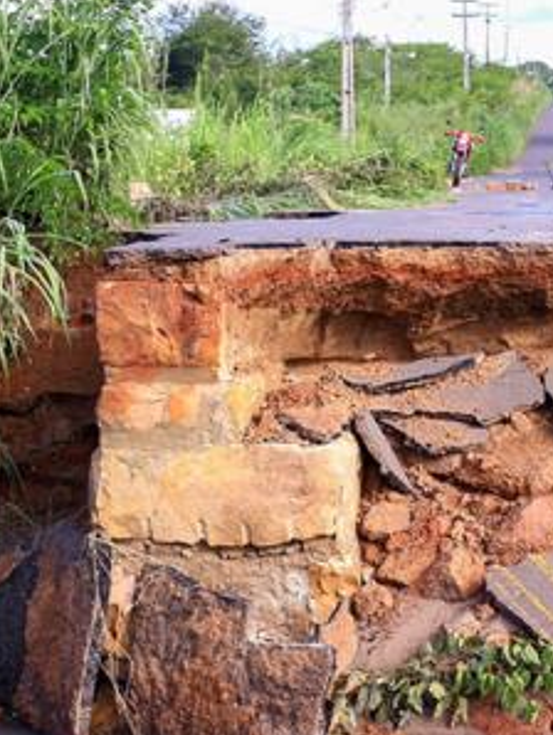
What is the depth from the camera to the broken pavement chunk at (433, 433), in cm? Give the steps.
Edges: (379, 422), (488, 435)
Actual size across the line of sight ≈ 36.5 cm
Size in the image = √((488 − 379)² + (435 − 422)²) = 110 px
Focal length ≈ 1680 px
Distance from the camera = focal length × actual size ÷ size in the image = 1680 × 36.5 ÷ 110 = 557.5 cm
